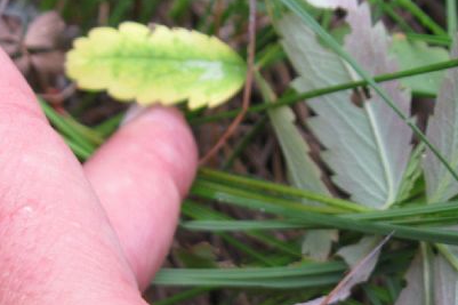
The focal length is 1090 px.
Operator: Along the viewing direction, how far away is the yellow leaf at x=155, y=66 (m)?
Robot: ~0.214m.
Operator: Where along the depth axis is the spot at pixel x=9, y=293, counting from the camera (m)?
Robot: ~0.160m.
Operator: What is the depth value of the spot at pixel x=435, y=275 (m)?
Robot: ~0.186m.
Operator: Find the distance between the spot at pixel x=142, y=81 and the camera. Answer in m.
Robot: ~0.213m.
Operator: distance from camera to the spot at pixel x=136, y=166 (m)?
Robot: ~0.211m.
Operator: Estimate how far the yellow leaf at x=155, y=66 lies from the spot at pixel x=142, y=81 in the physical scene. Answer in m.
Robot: ~0.005m.
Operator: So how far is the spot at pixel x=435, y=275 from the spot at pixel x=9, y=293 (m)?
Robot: ~0.071m.
